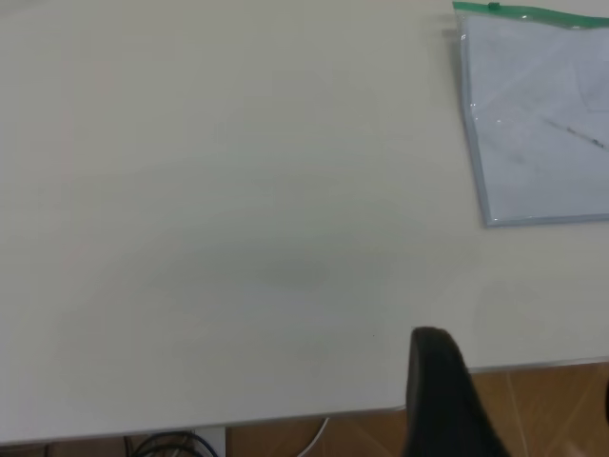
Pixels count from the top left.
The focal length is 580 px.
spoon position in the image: no spoon in this image
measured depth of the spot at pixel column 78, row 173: 51.9 centimeters
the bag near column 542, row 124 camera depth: 54.6 centimeters
